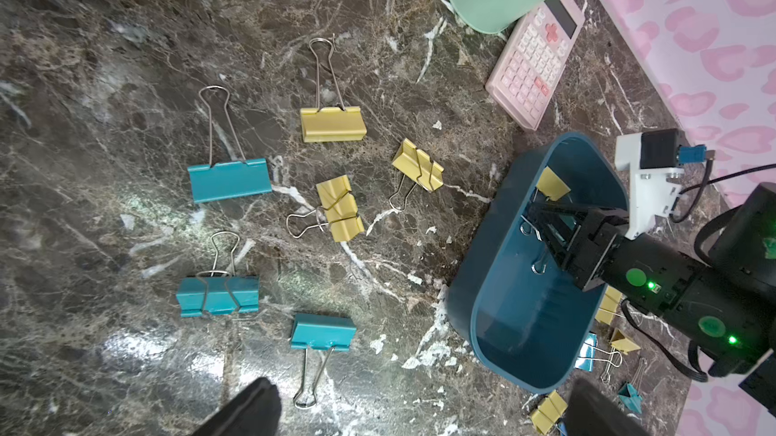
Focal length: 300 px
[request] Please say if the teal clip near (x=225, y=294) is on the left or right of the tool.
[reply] left
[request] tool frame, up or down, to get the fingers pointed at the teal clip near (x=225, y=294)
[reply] down
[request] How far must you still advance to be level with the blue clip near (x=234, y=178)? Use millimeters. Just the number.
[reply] 150
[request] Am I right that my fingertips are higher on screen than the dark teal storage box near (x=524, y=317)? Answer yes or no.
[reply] No.
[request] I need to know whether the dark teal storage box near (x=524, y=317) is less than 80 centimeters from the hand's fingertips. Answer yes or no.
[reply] Yes.
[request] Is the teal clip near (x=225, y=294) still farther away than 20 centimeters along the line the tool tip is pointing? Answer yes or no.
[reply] No.
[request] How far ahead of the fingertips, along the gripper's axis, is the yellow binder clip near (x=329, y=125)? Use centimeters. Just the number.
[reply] 19.8
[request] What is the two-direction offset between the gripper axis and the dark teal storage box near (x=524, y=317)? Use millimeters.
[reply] 132 right and 183 down
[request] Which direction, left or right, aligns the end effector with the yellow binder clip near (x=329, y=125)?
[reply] left
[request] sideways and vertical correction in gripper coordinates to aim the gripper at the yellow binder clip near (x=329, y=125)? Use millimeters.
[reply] 76 left and 44 up
